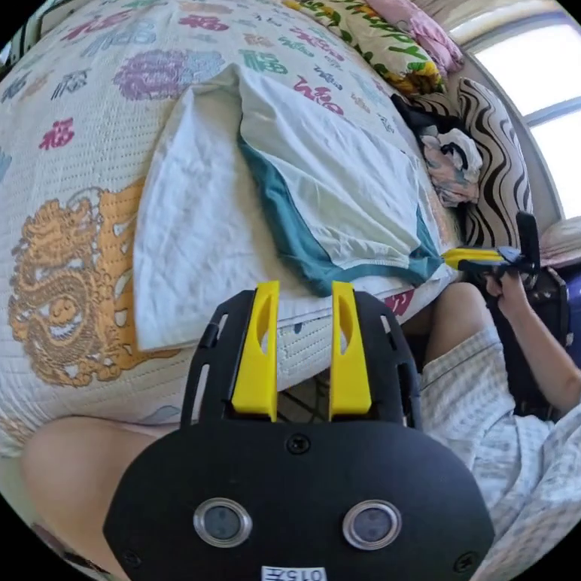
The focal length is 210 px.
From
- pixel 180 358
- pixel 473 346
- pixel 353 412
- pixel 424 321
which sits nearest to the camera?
pixel 353 412

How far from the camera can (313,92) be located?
10.87 inches

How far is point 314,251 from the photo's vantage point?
219 millimetres

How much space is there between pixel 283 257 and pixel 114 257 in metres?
0.15

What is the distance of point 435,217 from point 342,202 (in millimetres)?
358

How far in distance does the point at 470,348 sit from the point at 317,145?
0.46 meters

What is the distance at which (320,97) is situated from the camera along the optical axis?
0.28 m

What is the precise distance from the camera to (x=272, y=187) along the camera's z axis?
19.5cm

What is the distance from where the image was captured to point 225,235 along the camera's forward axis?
7.21 inches

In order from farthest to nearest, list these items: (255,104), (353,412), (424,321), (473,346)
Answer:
(424,321), (473,346), (255,104), (353,412)

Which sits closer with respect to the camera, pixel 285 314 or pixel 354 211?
pixel 285 314

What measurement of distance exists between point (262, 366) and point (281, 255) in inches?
5.73

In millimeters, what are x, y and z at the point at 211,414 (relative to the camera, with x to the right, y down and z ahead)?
(-26, 40, 60)

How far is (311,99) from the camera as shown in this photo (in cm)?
27.2

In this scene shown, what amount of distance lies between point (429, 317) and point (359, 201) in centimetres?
39.7

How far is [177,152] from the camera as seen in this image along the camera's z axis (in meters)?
0.16

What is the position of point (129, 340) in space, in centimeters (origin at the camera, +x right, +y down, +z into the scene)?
(-12.5, 4.0, 13.5)

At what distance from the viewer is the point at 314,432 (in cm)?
5.0

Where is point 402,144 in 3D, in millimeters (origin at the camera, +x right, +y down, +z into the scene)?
(293, -386, 428)

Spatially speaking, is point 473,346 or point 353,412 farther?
point 473,346

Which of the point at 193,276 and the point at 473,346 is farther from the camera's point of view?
the point at 473,346

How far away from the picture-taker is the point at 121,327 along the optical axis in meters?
0.13

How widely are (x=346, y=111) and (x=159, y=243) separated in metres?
0.42
